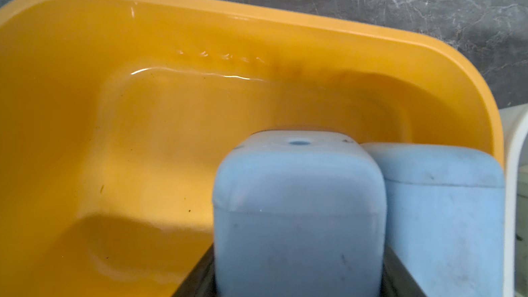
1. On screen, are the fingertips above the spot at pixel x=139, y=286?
Yes.
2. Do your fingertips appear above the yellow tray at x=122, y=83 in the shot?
No.
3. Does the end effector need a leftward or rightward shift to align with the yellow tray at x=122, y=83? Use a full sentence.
In this image, the yellow tray at x=122, y=83 sits on the gripper's left.
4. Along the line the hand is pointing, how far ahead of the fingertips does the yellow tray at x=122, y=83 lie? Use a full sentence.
The yellow tray at x=122, y=83 lies ahead of the gripper tips, along the gripper axis, by 8.2 centimeters.
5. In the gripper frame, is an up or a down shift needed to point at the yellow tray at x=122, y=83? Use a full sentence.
In the gripper frame, the vertical direction toward the yellow tray at x=122, y=83 is up.
